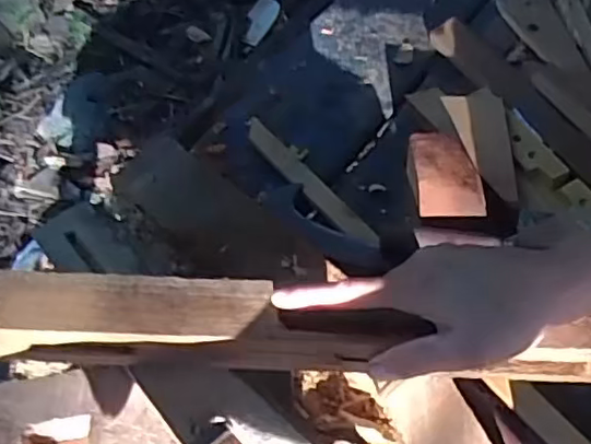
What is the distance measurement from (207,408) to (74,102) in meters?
1.452

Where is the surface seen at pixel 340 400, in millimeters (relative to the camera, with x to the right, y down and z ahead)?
(36, 143, 532)

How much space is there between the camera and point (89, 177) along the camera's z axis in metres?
1.575

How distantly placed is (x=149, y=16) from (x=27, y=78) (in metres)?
0.375

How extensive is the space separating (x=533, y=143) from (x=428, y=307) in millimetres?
478

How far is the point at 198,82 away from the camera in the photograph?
69.23 inches

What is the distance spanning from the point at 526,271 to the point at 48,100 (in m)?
1.610

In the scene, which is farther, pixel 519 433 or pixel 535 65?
pixel 535 65

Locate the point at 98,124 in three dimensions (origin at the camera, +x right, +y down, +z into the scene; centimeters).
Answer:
(-48.8, -24.3, 167.1)

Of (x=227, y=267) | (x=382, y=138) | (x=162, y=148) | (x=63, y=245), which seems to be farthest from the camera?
(x=382, y=138)

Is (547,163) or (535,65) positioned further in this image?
(535,65)

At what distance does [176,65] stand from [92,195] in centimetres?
49.5

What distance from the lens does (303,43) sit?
3.328 feet

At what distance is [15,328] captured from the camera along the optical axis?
1.366 feet

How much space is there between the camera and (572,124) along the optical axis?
32.45 inches

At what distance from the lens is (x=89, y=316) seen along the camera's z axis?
1.370 feet

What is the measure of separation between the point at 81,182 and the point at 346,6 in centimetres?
82.9

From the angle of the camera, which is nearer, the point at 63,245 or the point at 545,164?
the point at 63,245

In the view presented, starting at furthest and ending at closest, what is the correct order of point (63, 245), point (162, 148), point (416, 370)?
point (162, 148) → point (63, 245) → point (416, 370)

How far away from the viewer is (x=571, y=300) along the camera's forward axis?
0.371 meters

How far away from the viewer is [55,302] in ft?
1.394

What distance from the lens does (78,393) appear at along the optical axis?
0.492 m

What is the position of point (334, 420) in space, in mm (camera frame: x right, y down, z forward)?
(30, 153, 515)
